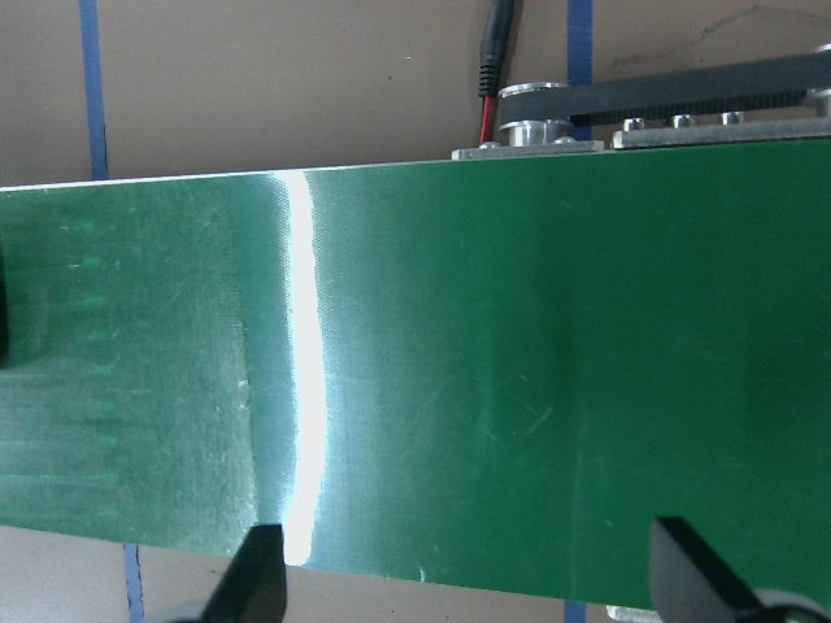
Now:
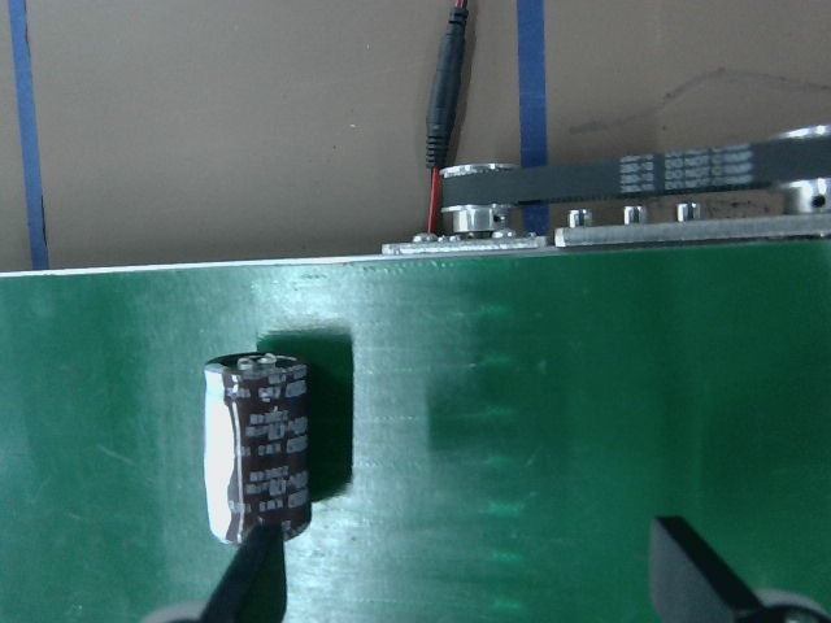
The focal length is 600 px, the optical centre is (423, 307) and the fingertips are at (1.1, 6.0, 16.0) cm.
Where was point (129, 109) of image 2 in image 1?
[191, 41]
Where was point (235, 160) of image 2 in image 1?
[294, 89]
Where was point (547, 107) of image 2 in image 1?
[593, 41]
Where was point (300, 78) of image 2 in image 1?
[359, 13]
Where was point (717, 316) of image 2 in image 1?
[759, 208]
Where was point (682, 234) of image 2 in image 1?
[729, 135]
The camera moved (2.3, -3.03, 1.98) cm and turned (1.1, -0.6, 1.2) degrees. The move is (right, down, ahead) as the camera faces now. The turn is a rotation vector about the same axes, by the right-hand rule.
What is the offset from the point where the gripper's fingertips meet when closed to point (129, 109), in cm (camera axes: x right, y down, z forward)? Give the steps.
In image 1: (191, 41)
Lens distortion: small
With the camera's turn undone = (191, 41) rotated by (-1.1, 0.6, -1.2) degrees = (195, 60)
Disparity in x = 195 - 129 = 66 px
Pixels from centre = 195 - 423 = -228 px
Depth = (focal length * move right - pixels from centre * move ahead) / disparity = (600 * 2.3 - (-228) * 1.98) / 66 = (1380 - (-451.44)) / 66 = 1831.44 / 66 = 27.7 cm
Right of the camera = (x - centre x) * depth / focal length = (129 - 423) * 27.7 / 600 = -13.6 cm
Down from the camera = (y - centre y) * depth / focal length = (109 - 307) * 27.7 / 600 = -9.1 cm
From the fingertips = (right, down, depth) - fingertips = (-13.6, -9.1, 27.7) - (1.1, 6.0, 16.0) = (-14.7, -15.1, 11.7) cm
Between the fingers? no
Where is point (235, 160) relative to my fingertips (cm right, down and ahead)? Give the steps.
In image 1: (294, 89)
Lens distortion: small
With the camera's turn undone = (294, 89) rotated by (-1.1, 0.6, -1.2) degrees = (297, 105)
Disparity in x = 297 - 235 = 62 px
Pixels from centre = 297 - 423 = -126 px
Depth = (focal length * move right - pixels from centre * move ahead) / disparity = (600 * 2.3 - (-126) * 1.98) / 62 = (1380 - (-249.48)) / 62 = 1629.48 / 62 = 26.3 cm
Right of the camera = (x - centre x) * depth / focal length = (235 - 423) * 26.3 / 600 = -8.2 cm
Down from the camera = (y - centre y) * depth / focal length = (160 - 307) * 26.3 / 600 = -6.4 cm
From the fingertips = (right, down, depth) - fingertips = (-8.2, -6.4, 26.3) - (1.1, 6.0, 16.0) = (-9.3, -12.4, 10.3) cm
Between the fingers? no
